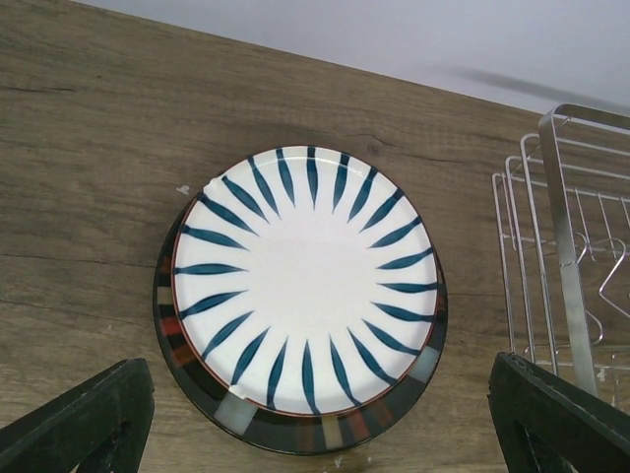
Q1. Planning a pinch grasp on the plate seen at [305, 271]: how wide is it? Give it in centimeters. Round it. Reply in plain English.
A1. Side to side, the width of the plate seen at [305, 271] is about 20 cm.

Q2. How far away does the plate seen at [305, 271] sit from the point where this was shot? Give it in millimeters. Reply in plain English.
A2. In this image, the depth of the plate seen at [305, 271] is roughly 296 mm.

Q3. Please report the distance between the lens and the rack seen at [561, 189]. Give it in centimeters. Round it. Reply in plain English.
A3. Along the camera's viewing axis, the rack seen at [561, 189] is 27 cm out.

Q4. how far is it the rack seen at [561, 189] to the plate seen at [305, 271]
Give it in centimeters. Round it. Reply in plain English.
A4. The plate seen at [305, 271] lies at a distance from the rack seen at [561, 189] of about 19 cm.

